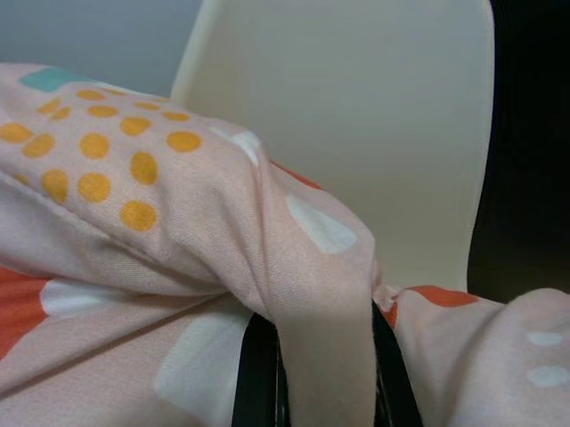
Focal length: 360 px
Measured from the camera, point (99,403) is 0.081 meters away.
The camera is separated from point (16,156) by 0.072 meters.
The depth at point (446,390) is 0.075 meters.
The distance from point (99,403) to point (494,414) is 0.082 meters.
The depth at point (134,116) is 0.081 meters.
Between point (494,414) and point (136,347), the one that comes first in depth is point (494,414).
Point (119,322) lies at roughly 0.087 meters from the camera.
